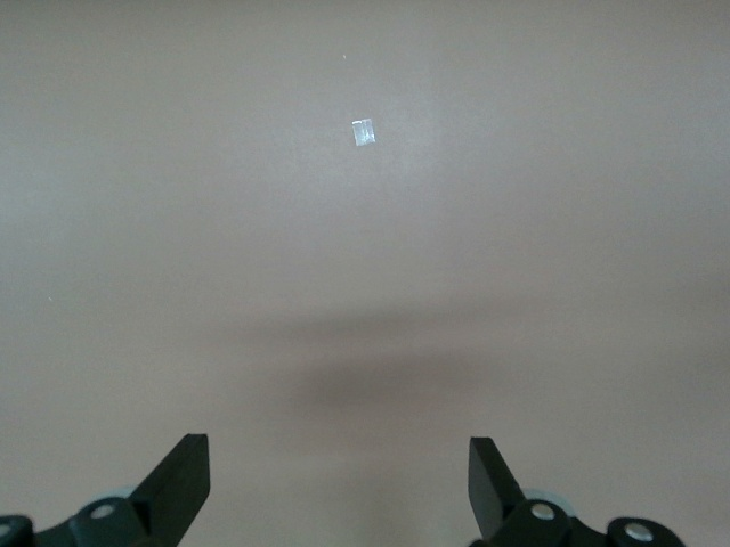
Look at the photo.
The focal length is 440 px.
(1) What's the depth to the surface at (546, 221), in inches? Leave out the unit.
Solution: 22.1
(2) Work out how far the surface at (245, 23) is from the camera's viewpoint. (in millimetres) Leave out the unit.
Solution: 527
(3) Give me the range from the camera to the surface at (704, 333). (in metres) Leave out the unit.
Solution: 0.583
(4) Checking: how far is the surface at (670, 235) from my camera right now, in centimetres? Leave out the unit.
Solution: 56.1
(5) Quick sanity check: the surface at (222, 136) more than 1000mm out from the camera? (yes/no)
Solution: No
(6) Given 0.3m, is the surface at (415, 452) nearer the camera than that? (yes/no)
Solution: No
